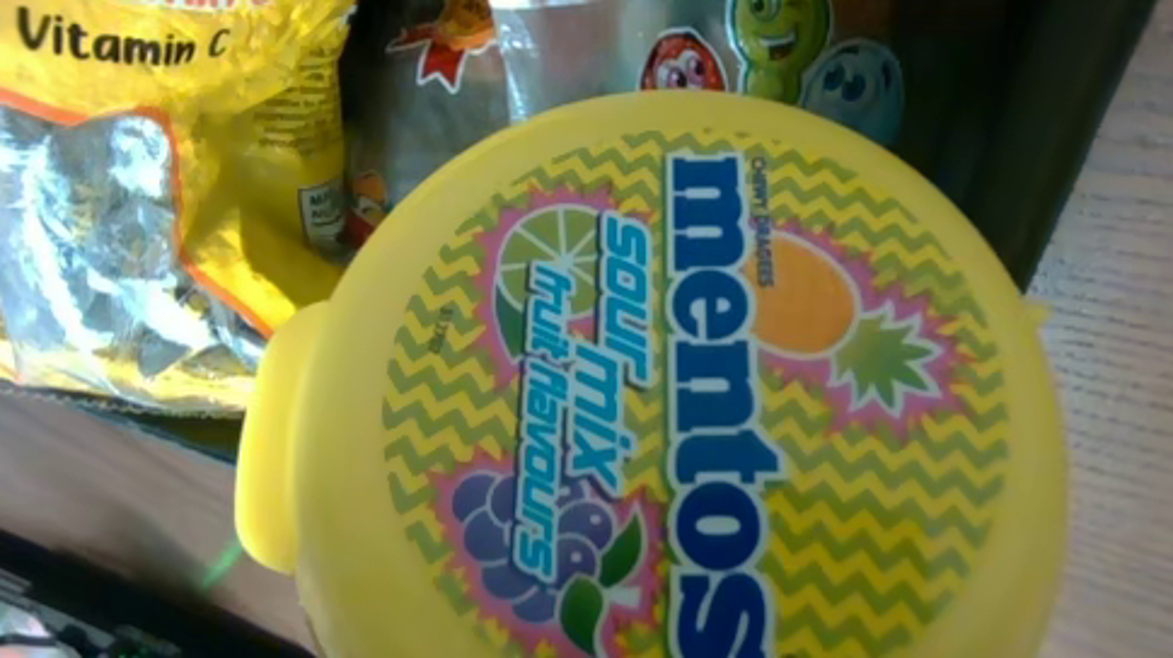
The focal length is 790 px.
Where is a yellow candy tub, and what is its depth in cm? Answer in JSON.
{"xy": [668, 441], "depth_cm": 6.4}
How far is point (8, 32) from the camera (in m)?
0.09
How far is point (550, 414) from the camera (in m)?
0.07
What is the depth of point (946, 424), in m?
0.07
